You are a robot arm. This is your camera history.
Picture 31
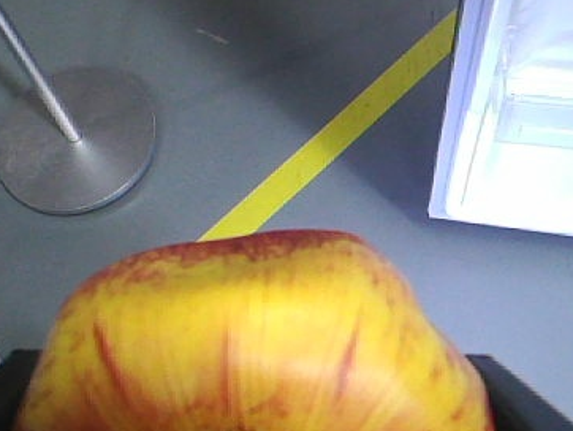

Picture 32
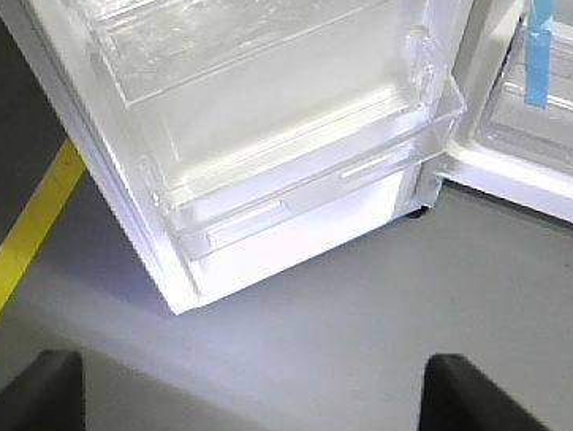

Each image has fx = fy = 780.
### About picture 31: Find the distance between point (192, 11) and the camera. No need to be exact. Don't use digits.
one thousand four hundred thirty-six millimetres

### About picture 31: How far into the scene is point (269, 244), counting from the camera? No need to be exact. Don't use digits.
one hundred five millimetres

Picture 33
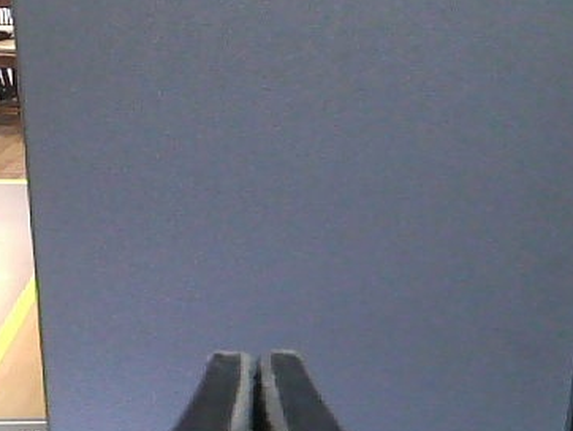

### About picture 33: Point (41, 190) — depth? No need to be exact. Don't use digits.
five hundred millimetres

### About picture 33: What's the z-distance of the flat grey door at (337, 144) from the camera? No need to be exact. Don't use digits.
five hundred one millimetres

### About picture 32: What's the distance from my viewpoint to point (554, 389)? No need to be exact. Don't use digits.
one thousand sixty-three millimetres

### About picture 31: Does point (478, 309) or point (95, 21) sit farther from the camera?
point (95, 21)

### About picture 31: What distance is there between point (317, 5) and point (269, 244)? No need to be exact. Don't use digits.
one thousand three hundred sixty-six millimetres

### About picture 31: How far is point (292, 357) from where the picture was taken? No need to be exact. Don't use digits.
eighty-nine millimetres

